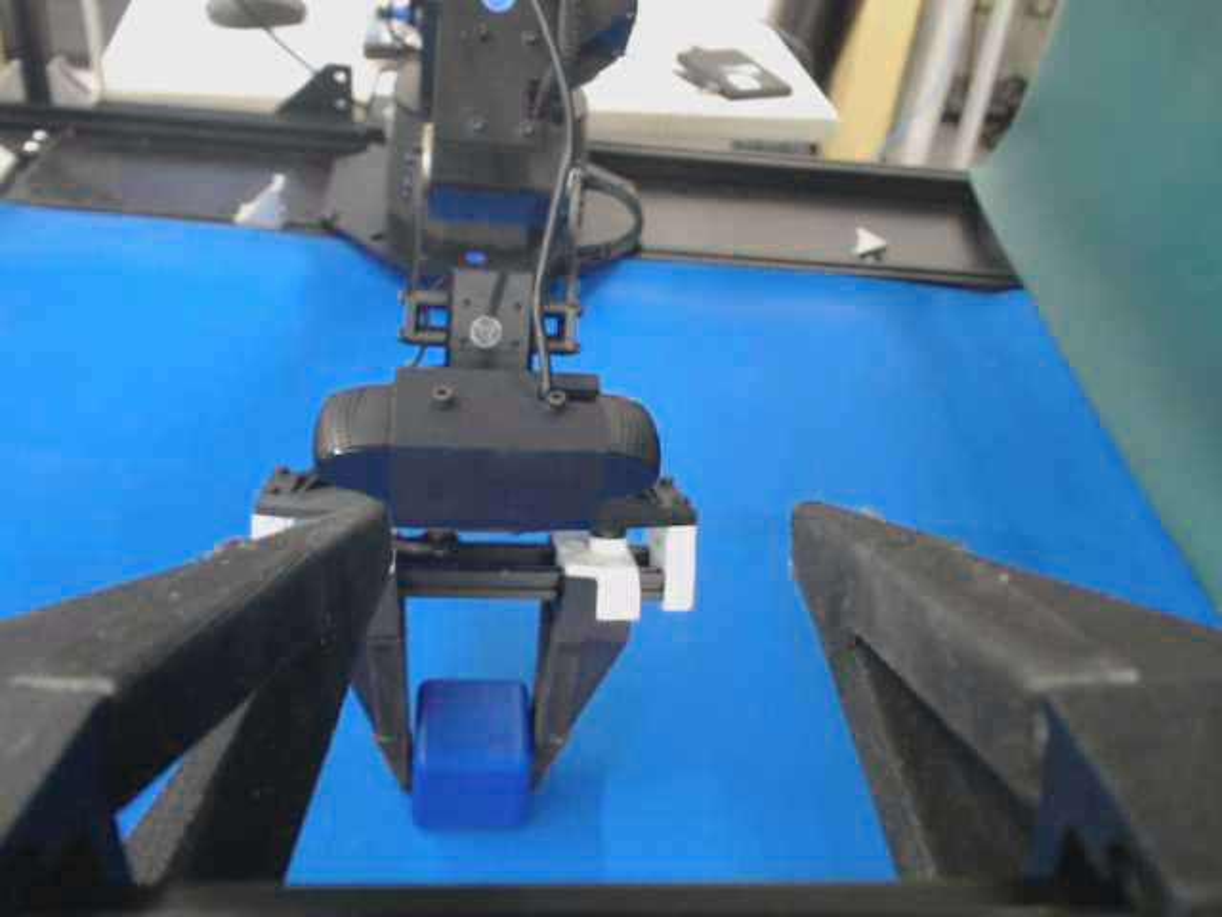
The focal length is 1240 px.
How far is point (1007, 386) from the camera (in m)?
0.730
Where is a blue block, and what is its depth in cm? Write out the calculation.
Position in the image: (472, 725)
Edges: (471, 681), (471, 828)
Size in pixels = 828 - 681 = 147 px
Physical size ~ 5.3 cm
Distance from the camera = focal length * physical size / size in pixels = 1240 * 5.3 / 147 = 44.7 cm
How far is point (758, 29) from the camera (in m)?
1.355
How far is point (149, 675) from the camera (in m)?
0.092
